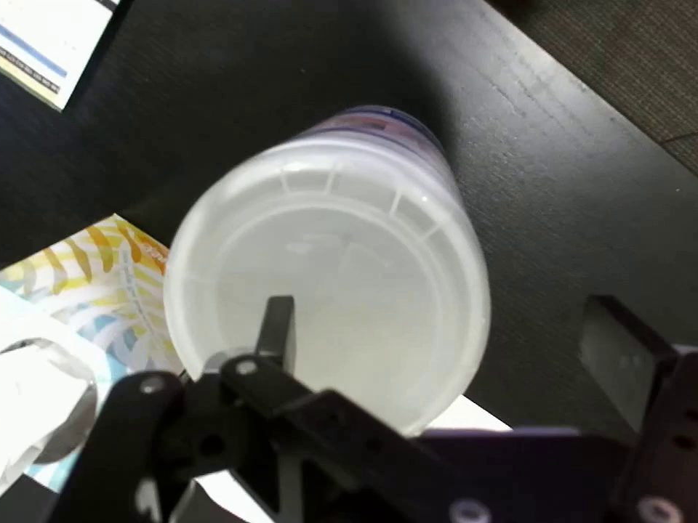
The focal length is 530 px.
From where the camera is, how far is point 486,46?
12.96 inches

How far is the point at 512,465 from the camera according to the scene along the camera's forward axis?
8.9 centimetres

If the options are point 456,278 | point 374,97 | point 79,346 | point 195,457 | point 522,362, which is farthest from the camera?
point 522,362

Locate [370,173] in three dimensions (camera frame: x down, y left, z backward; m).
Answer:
(-0.026, -0.006, -0.156)

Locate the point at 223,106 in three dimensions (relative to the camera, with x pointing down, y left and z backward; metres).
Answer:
(-0.105, 0.085, -0.360)

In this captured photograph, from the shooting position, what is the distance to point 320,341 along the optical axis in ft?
0.574

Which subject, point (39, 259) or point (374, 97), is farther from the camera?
point (374, 97)

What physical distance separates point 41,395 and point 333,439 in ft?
0.803

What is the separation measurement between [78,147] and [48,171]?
0.106 feet

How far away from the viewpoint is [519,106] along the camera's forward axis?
33.8cm

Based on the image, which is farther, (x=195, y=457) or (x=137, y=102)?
(x=137, y=102)

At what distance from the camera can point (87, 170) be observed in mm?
387

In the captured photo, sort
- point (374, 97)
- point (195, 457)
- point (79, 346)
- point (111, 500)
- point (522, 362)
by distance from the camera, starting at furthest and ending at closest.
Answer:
point (522, 362) > point (374, 97) > point (79, 346) > point (195, 457) > point (111, 500)

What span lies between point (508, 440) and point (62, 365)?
0.860 ft

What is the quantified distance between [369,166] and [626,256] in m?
0.275

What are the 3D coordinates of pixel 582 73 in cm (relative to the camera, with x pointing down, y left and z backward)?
(-36.1, -44.8, -103.3)

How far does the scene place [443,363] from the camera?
172 millimetres

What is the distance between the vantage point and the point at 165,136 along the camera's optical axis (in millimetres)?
372

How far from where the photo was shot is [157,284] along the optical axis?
1.150 ft

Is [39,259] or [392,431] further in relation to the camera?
[39,259]

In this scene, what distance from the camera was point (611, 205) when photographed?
35.2 centimetres

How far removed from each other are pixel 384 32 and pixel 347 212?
0.217 metres

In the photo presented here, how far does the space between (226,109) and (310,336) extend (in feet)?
0.774
